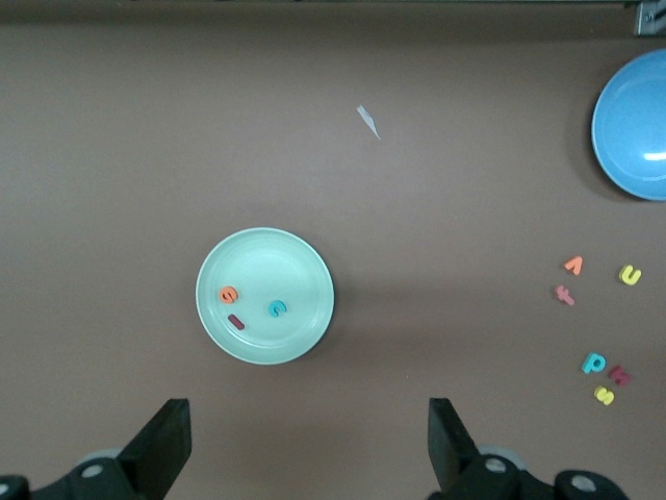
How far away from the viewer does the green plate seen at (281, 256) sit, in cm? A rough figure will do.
The green plate seen at (281, 256) sits about 59 centimeters away.
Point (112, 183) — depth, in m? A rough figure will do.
About 0.59 meters.
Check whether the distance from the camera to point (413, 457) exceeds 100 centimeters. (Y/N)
N.
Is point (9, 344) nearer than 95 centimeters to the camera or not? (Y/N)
Y.
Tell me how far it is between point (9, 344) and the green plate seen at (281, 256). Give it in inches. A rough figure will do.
Roughly 18 inches in a straight line.
